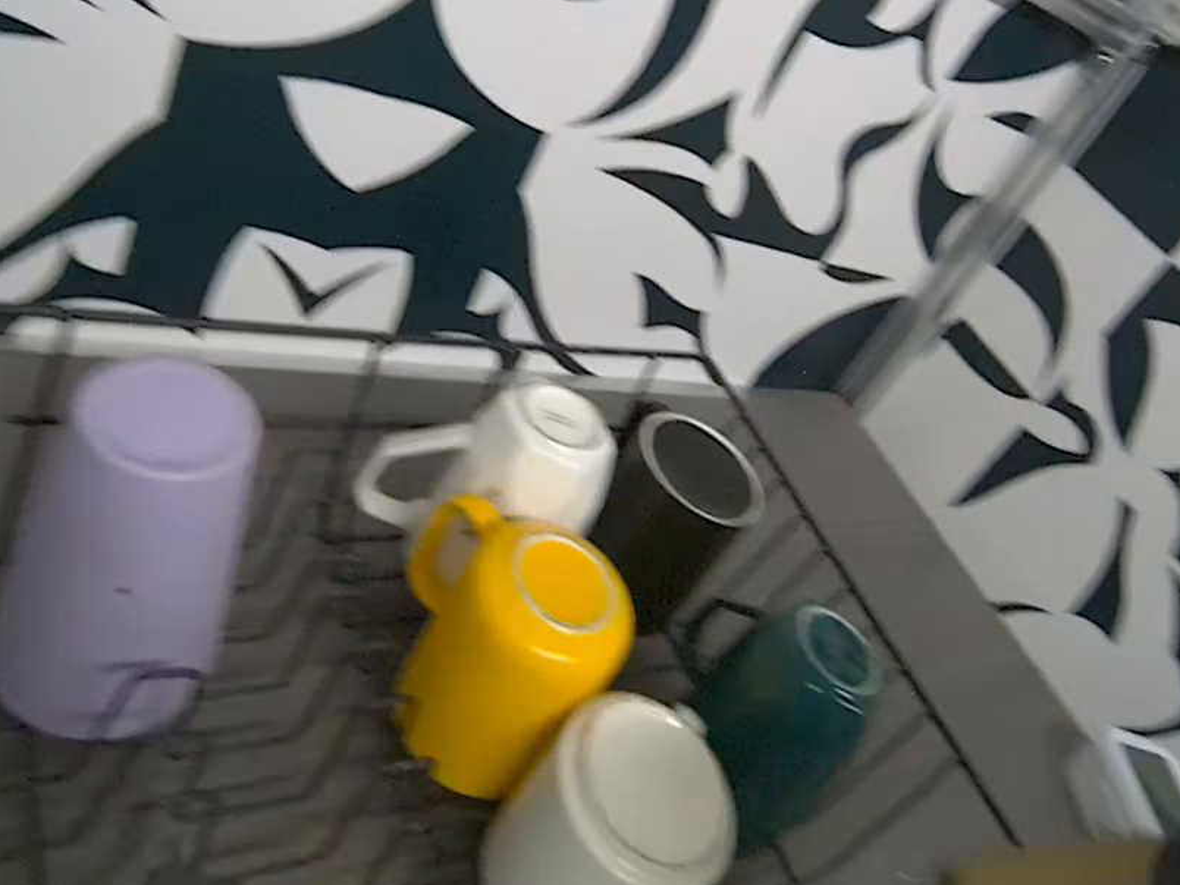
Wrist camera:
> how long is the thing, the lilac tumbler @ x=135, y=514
14.6 cm end to end.
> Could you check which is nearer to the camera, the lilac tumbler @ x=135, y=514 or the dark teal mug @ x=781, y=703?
The lilac tumbler, it seems.
